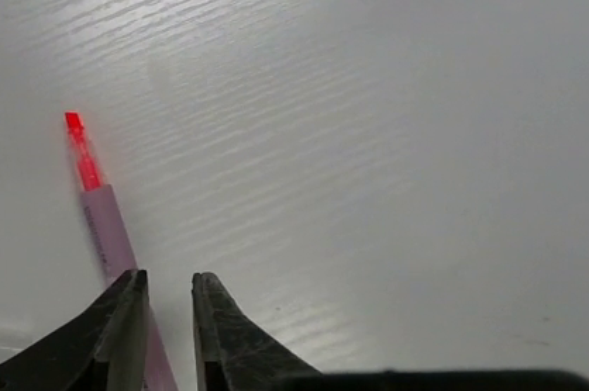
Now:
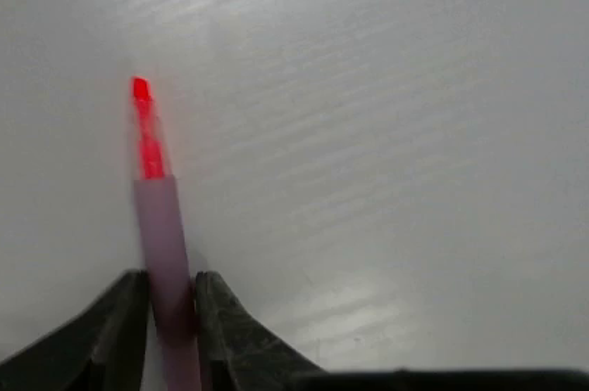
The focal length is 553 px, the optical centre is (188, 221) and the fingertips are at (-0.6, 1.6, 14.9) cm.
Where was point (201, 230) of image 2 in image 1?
[143, 226]
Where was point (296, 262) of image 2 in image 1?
[224, 248]
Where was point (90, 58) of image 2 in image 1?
[54, 90]
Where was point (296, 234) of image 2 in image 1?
[225, 225]
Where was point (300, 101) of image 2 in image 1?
[223, 120]
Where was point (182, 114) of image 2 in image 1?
[130, 132]
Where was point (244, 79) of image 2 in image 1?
[177, 104]
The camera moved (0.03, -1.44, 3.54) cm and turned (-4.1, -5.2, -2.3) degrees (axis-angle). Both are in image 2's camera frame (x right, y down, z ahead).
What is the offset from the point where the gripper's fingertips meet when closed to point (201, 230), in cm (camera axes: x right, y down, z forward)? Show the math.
Match in image 1: (143, 226)
Lens distortion: small
Corrected for the turn = (143, 226) rotated by (4.1, 5.2, 2.3) degrees = (194, 186)
Parallax in y = 186 − 230 = -44 px
Pixels from centre = 186 − 221 = -35 px
Depth = (focal length × move down − pixels from centre × move ahead) / parallax = (553 × (-1.44) − (-35) × 3.54) / (-44) = (-796.32 − (-123.9)) / (-44) = -672.42 / (-44) = 15.3 cm
Right of the camera = (x − centre x) × depth / focal length = (201 − 188) × 15.3 / 553 = 0.4 cm
Down from the camera = (y − centre y) × depth / focal length = (230 − 221) × 15.3 / 553 = 0.2 cm
From the fingertips = (right, down, depth) − fingertips = (0.4, 0.2, 15.3) − (-0.6, 1.6, 14.9) = (1.0, -1.4, 0.4) cm
Between the fingers? maybe
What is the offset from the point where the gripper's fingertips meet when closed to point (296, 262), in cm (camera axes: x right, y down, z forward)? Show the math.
Match in image 1: (224, 248)
Lens distortion: small
Corrected for the turn = (224, 248) rotated by (4.1, 5.2, 2.3) degrees = (274, 211)
Parallax in y = 211 − 262 = -51 px
Pixels from centre = 211 − 221 = -10 px
Depth = (focal length × move down − pixels from centre × move ahead) / parallax = (553 × (-1.44) − (-10) × 3.54) / (-51) = (-796.32 − (-35.4)) / (-51) = -760.92 / (-51) = 14.9 cm
Right of the camera = (x − centre x) × depth / focal length = (296 − 188) × 14.9 / 553 = 2.9 cm
Down from the camera = (y − centre y) × depth / focal length = (262 − 221) × 14.9 / 553 = 1.1 cm
From the fingertips = (right, down, depth) − fingertips = (2.9, 1.1, 14.9) − (-0.6, 1.6, 14.9) = (3.5, -0.5, 0.0) cm
Between the fingers? maybe
